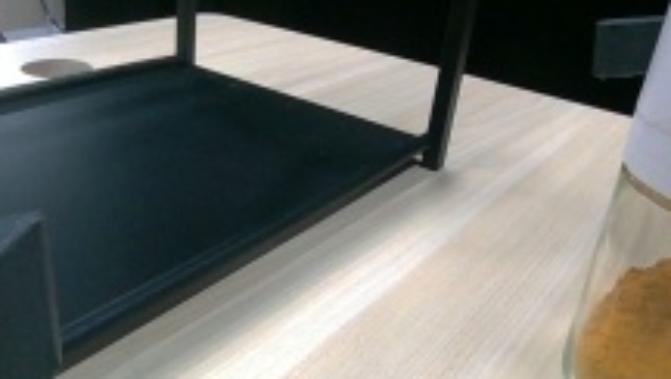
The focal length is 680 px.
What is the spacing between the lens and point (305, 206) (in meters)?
0.29

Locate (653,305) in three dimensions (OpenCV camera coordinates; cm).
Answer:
(8.3, 3.0, 17.8)

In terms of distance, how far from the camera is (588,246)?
32.2 centimetres

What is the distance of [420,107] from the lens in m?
0.48

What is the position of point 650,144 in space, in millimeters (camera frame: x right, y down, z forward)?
(77, -11, 167)

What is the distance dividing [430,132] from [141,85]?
181 millimetres

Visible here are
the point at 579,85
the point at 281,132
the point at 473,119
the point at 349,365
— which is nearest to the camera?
the point at 349,365

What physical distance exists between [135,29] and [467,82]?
0.30 meters

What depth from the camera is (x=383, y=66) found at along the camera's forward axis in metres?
0.57

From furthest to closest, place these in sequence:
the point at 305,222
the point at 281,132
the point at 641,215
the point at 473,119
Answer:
the point at 473,119 → the point at 281,132 → the point at 305,222 → the point at 641,215

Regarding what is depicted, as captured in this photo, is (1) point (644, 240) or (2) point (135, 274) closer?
(1) point (644, 240)

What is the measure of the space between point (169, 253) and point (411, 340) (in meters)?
0.10

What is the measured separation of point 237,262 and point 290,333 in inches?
1.57

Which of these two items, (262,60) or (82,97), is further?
(262,60)

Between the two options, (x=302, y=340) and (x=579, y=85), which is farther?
(x=579, y=85)

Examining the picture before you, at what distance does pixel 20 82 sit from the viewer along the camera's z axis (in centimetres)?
44.9

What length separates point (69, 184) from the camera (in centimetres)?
29.7

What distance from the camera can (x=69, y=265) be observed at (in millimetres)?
244

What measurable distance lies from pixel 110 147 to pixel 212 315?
0.13m

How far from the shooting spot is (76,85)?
0.40m

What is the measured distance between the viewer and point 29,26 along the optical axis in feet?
5.75

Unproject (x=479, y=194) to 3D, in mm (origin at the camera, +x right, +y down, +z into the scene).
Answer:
(76, 2, 360)

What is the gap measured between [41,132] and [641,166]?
28.4cm
